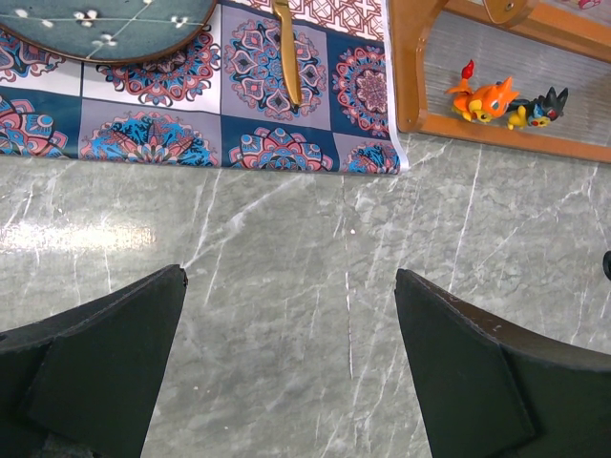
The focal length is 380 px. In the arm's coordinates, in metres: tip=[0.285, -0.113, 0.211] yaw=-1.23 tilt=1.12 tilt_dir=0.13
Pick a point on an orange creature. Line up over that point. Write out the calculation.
Orange creature: at (487, 95)
Spot straight below the gripper: (210, 290)
Offset right in the picture ≈ 0.258 m
Offset up in the picture ≈ 0.204 m
Picture right, in the arm's axes = (cos(yaw), sin(yaw)) = (cos(-1.23), sin(-1.23)) = (0.334, -0.942)
Picture up, in the arm's axes = (-sin(yaw), cos(yaw)) = (0.942, 0.334)
Move = offset right × picture right + offset up × picture up = 0.258 × (0.334, -0.942) + 0.204 × (0.942, 0.334) = (0.278, -0.175) m
Goal = tip + move = (0.285, -0.113) + (0.278, -0.175) = (0.563, -0.288) m
Length of the move = √(0.278² + (-0.175)²) = 0.328 m
Lined up before the move (within 0.02 m)? 0.328 ≥ 0.02, so no
